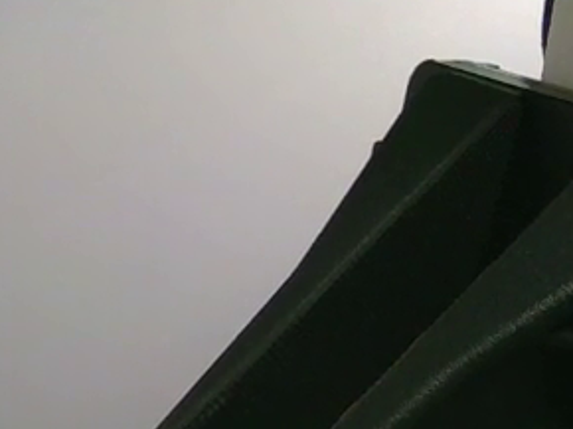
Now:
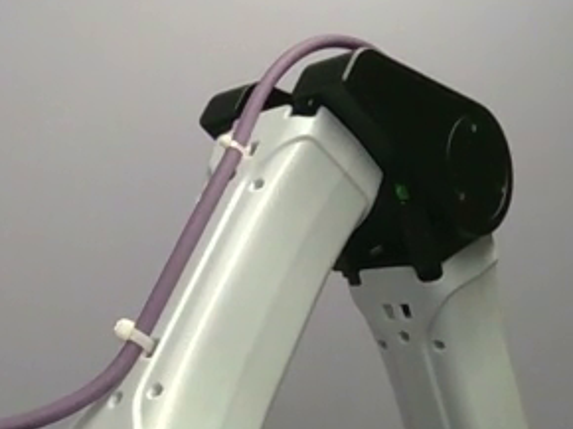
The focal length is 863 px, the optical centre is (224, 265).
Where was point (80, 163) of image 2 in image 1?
[200, 204]
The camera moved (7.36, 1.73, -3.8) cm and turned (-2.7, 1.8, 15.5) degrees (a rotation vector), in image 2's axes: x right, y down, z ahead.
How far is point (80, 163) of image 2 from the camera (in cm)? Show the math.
Same point in image 1: (200, 204)
Lens distortion: small
Corrected for the turn = (200, 204) rotated by (2.7, -1.8, -15.5) degrees = (152, 176)
Shift in x = 152 - 80 = 72 px
Pixels from centre = 152 - 224 = -72 px
Depth = (focal length * move right - pixels from centre * move ahead) / shift = (863 * 7.36 - (-72) * (-3.8)) / 72 = (6351.68 - 273.6) / 72 = 6078.08 / 72 = 84.4 cm
